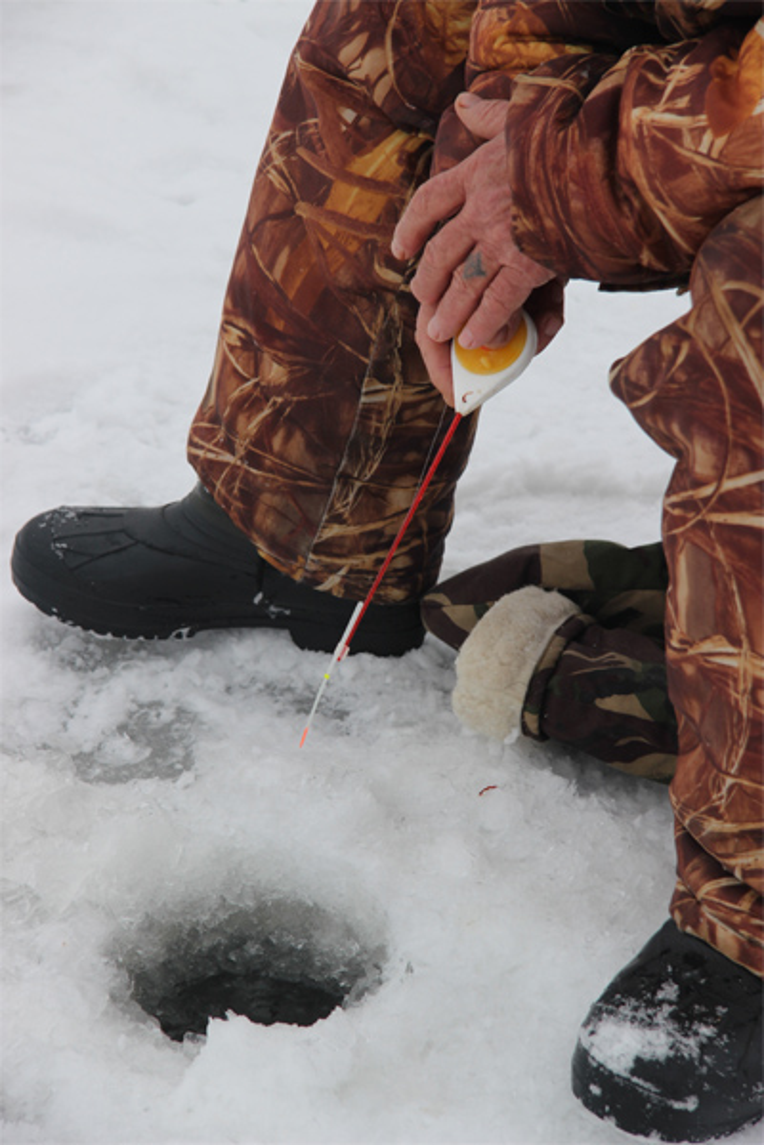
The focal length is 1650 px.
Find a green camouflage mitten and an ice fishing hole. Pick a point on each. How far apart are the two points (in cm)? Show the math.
Green camouflage mitten: pixel (564, 649), depth ~ 117.1 cm
Ice fishing hole: pixel (247, 966), depth ~ 107.3 cm
Offset in the image plane ~ 29.6 cm
Depth offset = 117.1 - 107.3 = 9.8 cm
Total distance = sqrt(offset in the image plane**2 + depth offset**2) = sqrt(29.6**2 + 9.8**2) = 31.2 cm
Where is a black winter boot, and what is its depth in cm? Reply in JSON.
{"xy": [184, 581], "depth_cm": 130.1}
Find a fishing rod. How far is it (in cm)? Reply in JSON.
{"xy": [468, 395], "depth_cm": 105.8}
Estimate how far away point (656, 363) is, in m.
0.919
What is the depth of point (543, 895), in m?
1.078
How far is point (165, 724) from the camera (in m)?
1.225
